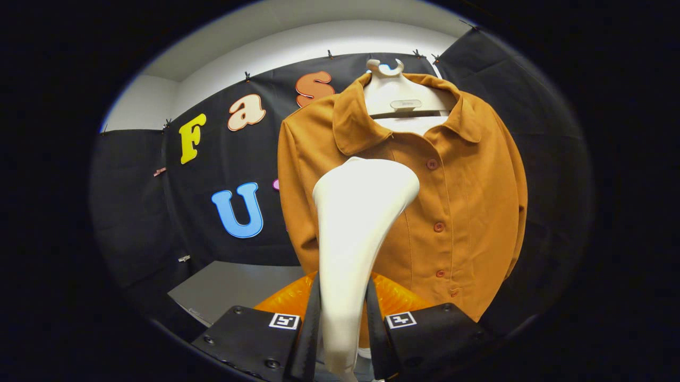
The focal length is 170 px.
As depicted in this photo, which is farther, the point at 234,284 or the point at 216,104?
the point at 216,104

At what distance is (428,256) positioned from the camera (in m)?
0.243

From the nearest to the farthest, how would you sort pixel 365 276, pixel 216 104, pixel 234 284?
pixel 365 276, pixel 234 284, pixel 216 104

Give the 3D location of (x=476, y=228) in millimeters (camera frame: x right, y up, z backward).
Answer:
(215, -57, -220)

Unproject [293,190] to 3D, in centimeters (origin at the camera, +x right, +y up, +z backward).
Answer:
(-8.0, 1.3, -26.3)

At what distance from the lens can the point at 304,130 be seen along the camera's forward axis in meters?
0.251

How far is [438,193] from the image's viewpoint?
22.5 centimetres

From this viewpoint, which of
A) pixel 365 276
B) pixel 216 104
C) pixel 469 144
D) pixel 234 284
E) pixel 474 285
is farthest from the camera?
pixel 216 104

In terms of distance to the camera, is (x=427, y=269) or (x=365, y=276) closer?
(x=365, y=276)

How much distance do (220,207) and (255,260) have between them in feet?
1.372

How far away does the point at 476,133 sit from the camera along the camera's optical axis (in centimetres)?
19.3

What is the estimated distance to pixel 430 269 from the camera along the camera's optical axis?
244 millimetres

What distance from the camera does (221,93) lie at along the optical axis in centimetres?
68.6

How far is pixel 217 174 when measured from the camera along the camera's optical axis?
2.590ft

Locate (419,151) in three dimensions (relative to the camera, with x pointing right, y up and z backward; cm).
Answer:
(10.2, 7.3, -21.5)

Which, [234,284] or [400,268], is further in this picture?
[234,284]

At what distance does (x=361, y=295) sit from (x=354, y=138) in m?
0.206

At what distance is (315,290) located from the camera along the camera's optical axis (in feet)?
0.340

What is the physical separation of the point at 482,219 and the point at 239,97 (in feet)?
3.971

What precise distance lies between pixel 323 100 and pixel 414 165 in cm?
19.4

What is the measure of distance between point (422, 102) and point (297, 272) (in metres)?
0.545

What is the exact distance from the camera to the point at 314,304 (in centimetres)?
8.6

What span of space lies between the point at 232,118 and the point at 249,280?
0.940m
